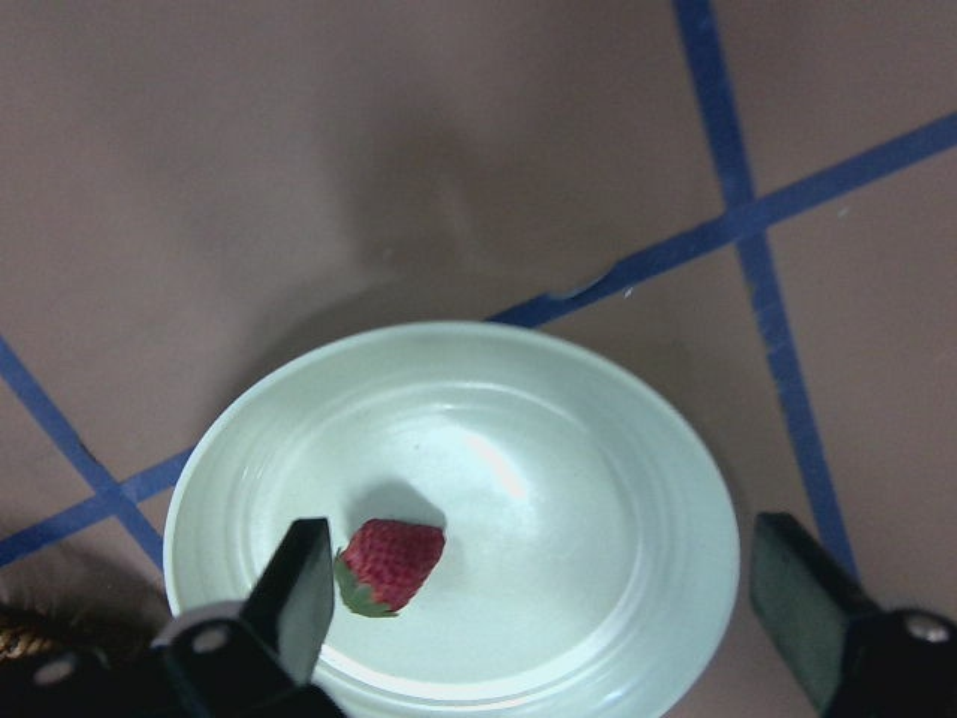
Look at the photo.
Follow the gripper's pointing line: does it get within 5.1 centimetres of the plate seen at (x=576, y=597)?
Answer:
no
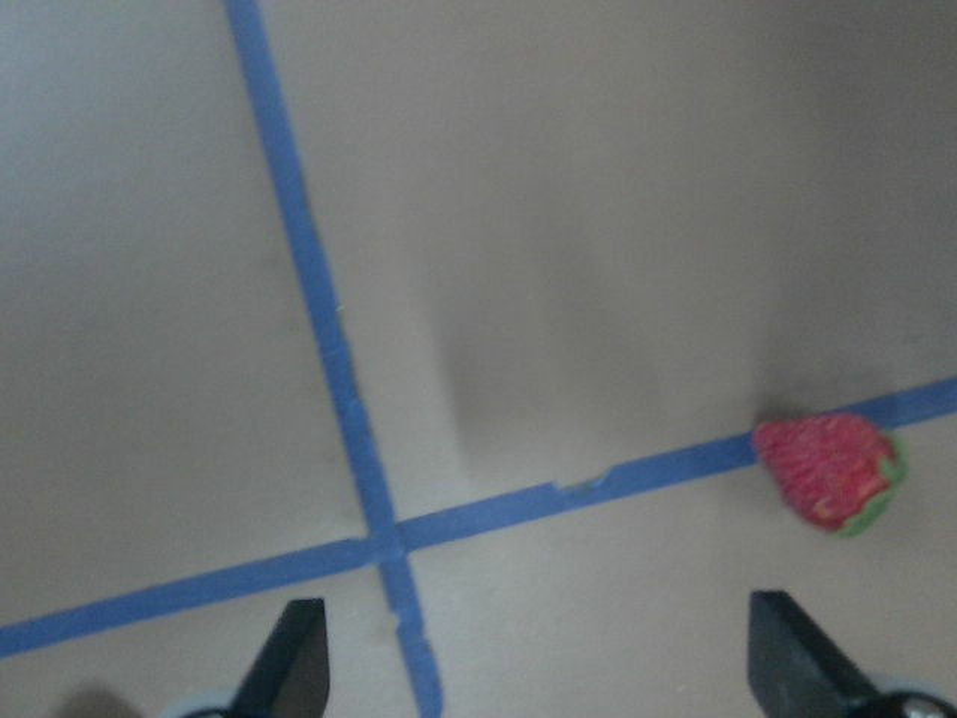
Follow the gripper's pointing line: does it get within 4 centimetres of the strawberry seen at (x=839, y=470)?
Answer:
no
